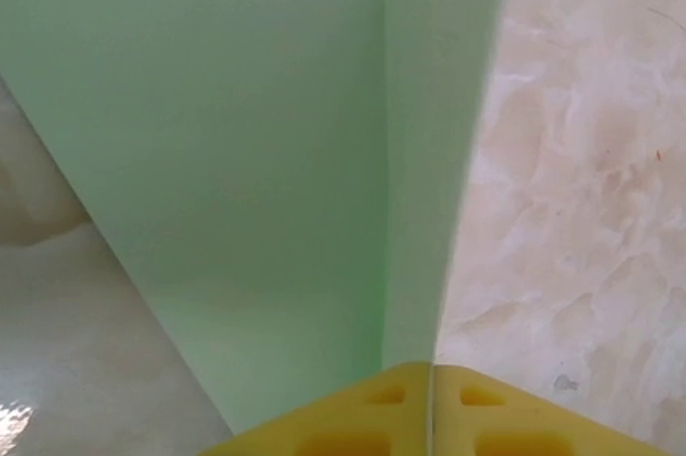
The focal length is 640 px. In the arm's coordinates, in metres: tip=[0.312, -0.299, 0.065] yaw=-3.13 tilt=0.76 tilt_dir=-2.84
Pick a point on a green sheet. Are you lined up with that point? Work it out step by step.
Green sheet: pixel (256, 127)
Spot straight below the gripper: (274, 289)
Offset right in the image ≈ -0.002 m
Offset up in the image ≈ 0.034 m
Image right, in the arm's axes = (cos(yaw), sin(yaw)) = (cos(-3.13), sin(-3.13)) = (-1.000, -0.012)
Image up, in the arm's axes = (-sin(yaw), cos(yaw)) = (0.012, -1.000)
Move = offset right × image right + offset up × image up = -0.002 × (-1.000, -0.012) + 0.034 × (0.012, -1.000) = (0.002, -0.034) m
Goal = tip + move = (0.312, -0.299) + (0.002, -0.034) = (0.314, -0.333) m
Distance to move = √(0.002² + (-0.034)²) = 0.034 m
Lined up (within 0.02 m)? 0.034 ≥ 0.02, so no
